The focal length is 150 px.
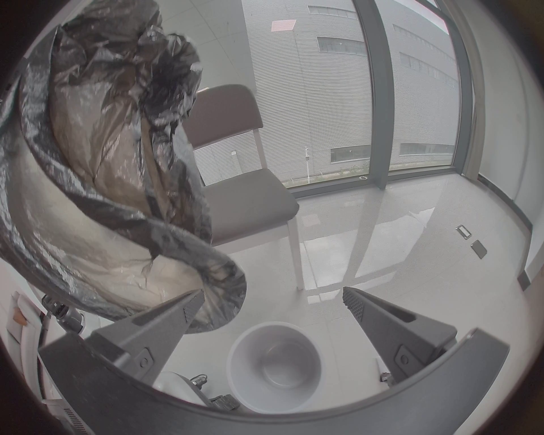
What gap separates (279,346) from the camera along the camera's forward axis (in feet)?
1.395

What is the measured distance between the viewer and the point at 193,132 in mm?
470

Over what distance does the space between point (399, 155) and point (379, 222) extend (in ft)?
2.668

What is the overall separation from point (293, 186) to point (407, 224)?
0.880 metres

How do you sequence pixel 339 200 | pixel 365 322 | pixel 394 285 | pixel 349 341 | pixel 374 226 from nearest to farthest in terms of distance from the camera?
pixel 365 322
pixel 349 341
pixel 394 285
pixel 374 226
pixel 339 200

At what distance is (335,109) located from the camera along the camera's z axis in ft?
2.754

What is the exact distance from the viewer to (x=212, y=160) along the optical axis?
1.011m

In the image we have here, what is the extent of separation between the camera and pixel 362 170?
113.3 cm

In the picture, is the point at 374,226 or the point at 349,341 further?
the point at 374,226

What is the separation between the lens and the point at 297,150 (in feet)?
3.340

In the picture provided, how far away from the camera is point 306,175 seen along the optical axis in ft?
3.753

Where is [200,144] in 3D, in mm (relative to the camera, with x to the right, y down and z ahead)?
(-279, -289, 504)

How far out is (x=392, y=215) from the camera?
2.647 feet

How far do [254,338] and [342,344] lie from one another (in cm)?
32.9

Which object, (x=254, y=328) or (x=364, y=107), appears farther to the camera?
(x=364, y=107)

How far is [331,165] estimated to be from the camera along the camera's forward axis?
1.101 metres

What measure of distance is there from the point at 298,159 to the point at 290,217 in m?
0.862

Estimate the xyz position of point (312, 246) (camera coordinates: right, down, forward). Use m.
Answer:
(0.225, 0.157, 0.781)

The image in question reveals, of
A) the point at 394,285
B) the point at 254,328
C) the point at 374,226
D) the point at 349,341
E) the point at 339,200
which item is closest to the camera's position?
the point at 254,328

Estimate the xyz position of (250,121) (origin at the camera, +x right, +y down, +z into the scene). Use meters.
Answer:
(-0.083, -0.374, 0.500)

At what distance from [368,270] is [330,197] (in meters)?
0.655

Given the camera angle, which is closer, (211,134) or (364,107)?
(211,134)

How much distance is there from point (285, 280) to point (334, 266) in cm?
24.5
